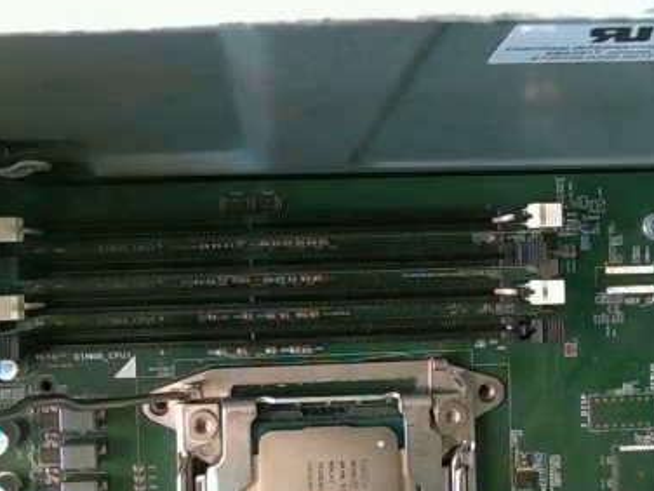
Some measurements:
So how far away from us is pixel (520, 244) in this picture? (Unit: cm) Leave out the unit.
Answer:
18.4
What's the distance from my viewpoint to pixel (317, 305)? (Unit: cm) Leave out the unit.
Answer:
19.6
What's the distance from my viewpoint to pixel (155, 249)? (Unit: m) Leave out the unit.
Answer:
0.195
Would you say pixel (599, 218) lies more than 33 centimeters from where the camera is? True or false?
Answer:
false
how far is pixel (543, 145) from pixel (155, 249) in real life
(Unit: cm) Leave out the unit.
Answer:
10.7
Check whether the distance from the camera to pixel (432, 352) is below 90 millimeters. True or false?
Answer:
false
